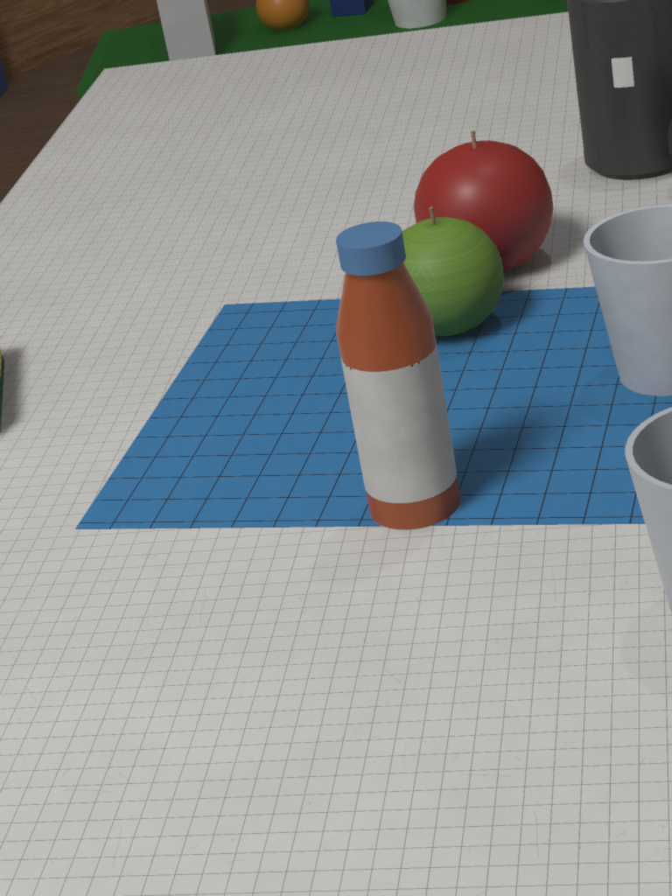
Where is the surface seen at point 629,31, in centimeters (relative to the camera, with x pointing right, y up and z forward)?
(18.4, 26.1, 115.1)

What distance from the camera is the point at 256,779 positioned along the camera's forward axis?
2.390 feet

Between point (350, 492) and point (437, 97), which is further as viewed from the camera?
point (437, 97)

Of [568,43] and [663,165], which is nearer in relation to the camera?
[663,165]

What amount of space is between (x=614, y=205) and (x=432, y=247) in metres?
0.21

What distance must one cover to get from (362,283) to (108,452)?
23.3cm

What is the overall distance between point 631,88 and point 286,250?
9.61 inches

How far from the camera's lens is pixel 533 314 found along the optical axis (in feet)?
3.46

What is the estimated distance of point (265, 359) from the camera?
1.06m

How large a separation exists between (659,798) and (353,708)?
5.48 inches

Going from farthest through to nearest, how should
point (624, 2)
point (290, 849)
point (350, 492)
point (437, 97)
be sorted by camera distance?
point (437, 97) → point (624, 2) → point (350, 492) → point (290, 849)

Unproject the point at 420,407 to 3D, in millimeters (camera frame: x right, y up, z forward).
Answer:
(39, 19, 843)

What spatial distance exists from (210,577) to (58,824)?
17.4cm

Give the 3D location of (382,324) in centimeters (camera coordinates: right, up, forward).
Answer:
(2.1, 5.5, 82.2)

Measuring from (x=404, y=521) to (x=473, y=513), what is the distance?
34 millimetres

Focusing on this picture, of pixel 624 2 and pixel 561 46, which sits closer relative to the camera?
pixel 624 2

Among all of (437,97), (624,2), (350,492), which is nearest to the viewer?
(350,492)

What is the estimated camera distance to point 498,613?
800 mm

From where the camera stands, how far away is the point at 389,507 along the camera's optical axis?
869mm

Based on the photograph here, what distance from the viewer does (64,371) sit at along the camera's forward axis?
1.09 metres

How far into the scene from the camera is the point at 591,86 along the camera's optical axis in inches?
46.59

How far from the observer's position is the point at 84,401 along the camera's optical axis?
1.05 metres

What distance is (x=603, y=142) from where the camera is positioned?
1.20 m
